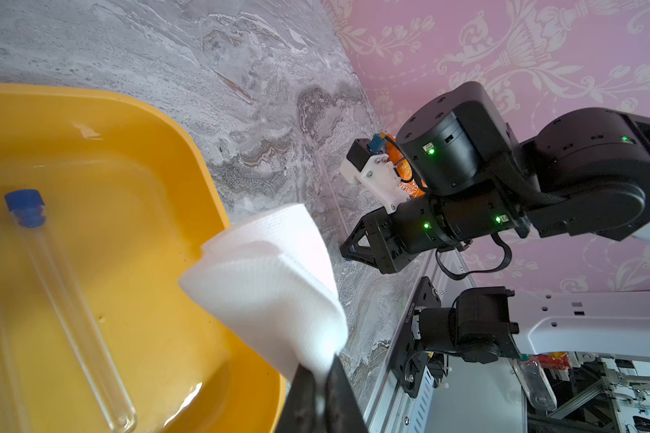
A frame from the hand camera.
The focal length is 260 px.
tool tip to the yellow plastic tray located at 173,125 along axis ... 5 inches.
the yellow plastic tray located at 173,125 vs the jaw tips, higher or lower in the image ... Higher.
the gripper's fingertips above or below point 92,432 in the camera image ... Above.
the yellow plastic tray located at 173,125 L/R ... Left.
